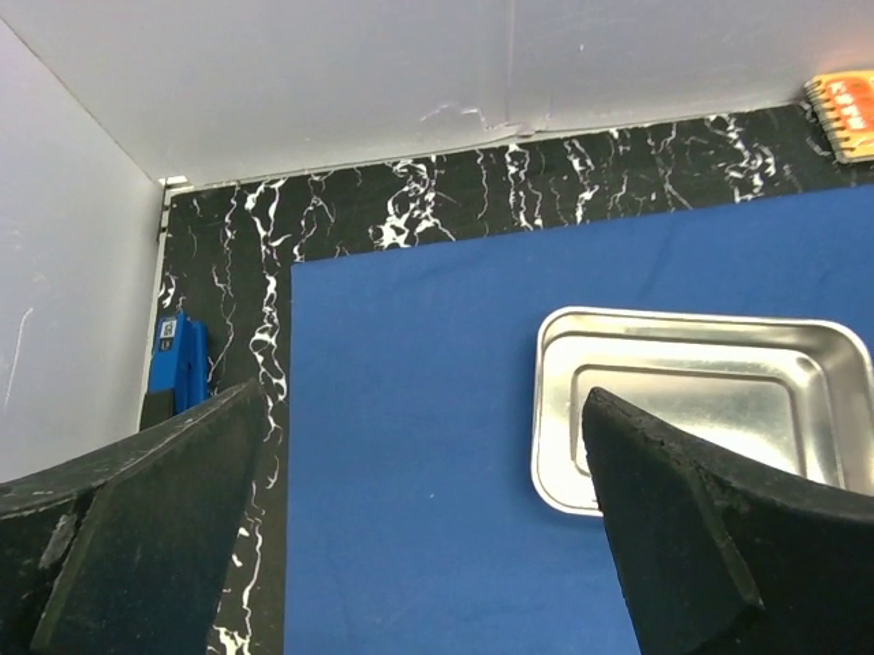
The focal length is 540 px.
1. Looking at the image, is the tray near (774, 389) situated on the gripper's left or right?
right
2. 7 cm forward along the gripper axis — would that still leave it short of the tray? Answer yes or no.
yes
